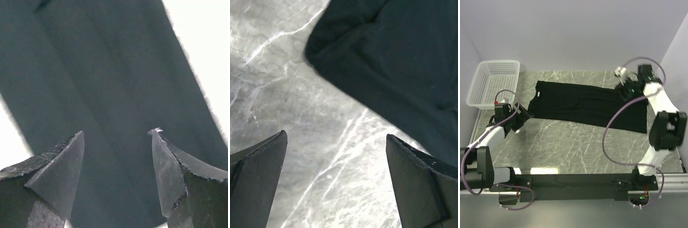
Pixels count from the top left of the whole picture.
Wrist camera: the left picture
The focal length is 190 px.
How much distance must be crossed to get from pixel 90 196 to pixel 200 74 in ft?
0.836

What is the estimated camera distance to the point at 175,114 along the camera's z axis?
0.284m

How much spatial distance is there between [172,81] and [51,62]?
17.9 centimetres

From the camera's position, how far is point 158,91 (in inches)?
10.92

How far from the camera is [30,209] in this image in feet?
0.224

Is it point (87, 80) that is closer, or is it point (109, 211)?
point (87, 80)

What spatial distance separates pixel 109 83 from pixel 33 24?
0.427ft

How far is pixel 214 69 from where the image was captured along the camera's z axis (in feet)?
0.931

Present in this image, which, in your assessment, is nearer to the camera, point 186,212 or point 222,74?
point 186,212

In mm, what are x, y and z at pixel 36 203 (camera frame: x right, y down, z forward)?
(-29, 34, 71)

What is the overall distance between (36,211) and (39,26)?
0.256 m

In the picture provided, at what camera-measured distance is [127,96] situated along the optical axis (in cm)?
27.7

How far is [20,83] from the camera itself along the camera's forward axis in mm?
271

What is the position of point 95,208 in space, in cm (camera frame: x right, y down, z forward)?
(-2.9, 14.7, 29.2)

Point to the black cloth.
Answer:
(111, 85)

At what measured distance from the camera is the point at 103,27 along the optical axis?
26.5 cm

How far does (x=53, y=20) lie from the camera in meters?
0.260

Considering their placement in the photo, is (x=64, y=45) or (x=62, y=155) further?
(x=64, y=45)
